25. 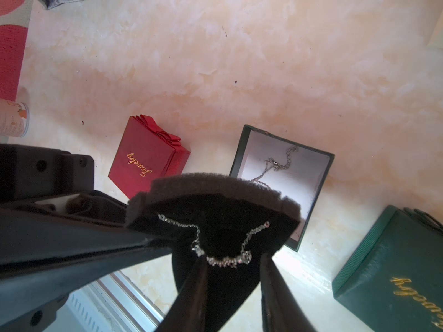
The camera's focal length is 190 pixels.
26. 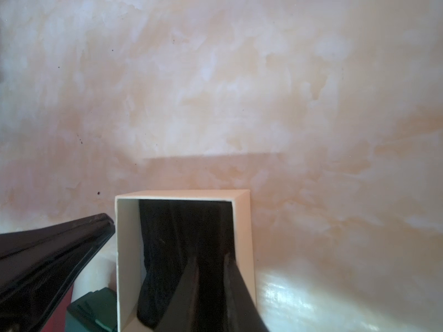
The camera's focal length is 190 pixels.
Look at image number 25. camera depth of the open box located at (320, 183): 17.0 centimetres
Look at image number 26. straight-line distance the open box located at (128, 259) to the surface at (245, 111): 12.3 centimetres
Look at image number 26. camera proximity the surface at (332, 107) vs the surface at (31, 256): the surface at (31, 256)
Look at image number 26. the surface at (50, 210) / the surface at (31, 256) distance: 16.1 centimetres
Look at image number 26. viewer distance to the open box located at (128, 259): 12.6 centimetres
